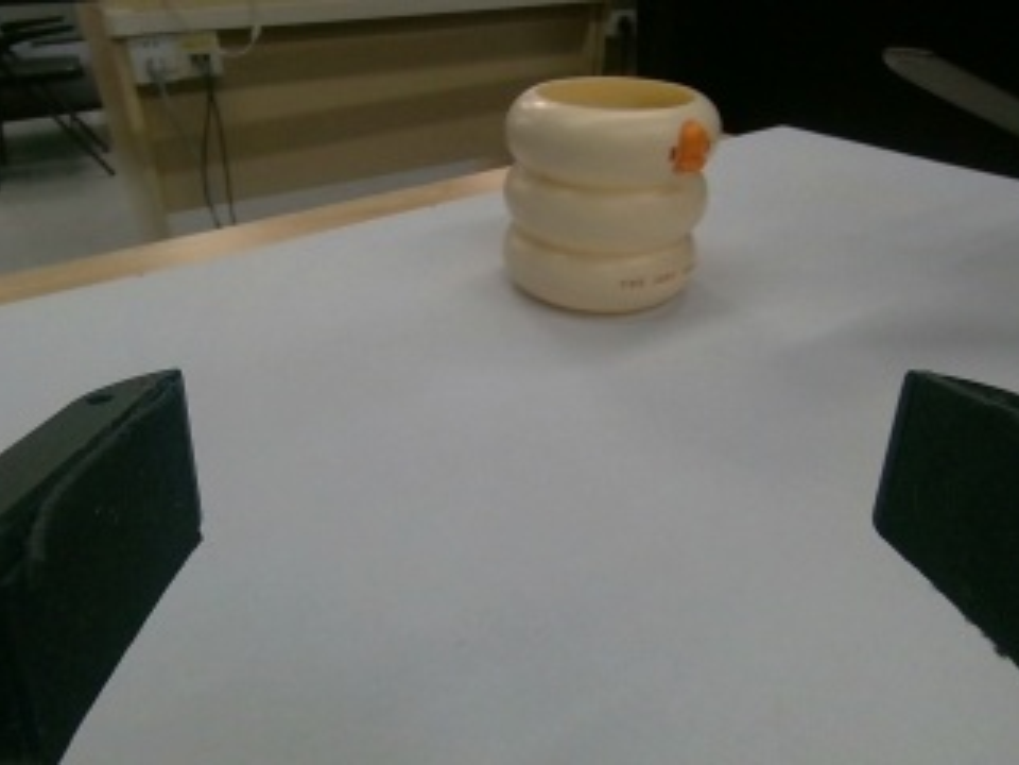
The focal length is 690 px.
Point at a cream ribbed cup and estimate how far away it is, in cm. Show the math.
Position in the image: (609, 192)
Opposite edges: (504, 190), (704, 199)
Size in pixels = √((704 - 504)² + (199 - 190)²) = 200 px
Actual size ≈ 9.8 cm
Distance = focal length · actual size / size in pixels = 690 · 9.8 / 200 = 33.8 cm
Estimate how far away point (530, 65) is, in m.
1.784
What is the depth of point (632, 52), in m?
1.861
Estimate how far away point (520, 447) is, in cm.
27.2
